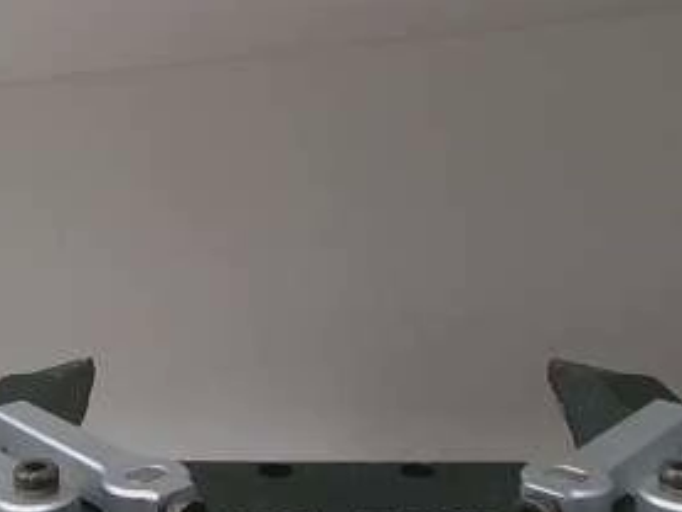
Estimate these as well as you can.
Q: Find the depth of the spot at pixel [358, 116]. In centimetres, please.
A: It's roughly 46.5 cm from the lens.
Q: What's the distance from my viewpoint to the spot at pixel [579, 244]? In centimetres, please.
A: Estimated at 44.0 cm.
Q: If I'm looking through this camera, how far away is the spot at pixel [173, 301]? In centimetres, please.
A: The spot at pixel [173, 301] sits about 50.4 cm away.
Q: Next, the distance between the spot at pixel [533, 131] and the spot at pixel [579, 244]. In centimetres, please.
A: About 5.5 cm.
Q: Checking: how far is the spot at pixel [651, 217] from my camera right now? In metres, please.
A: The depth is 0.430 m.
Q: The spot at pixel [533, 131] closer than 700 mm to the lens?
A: Yep.
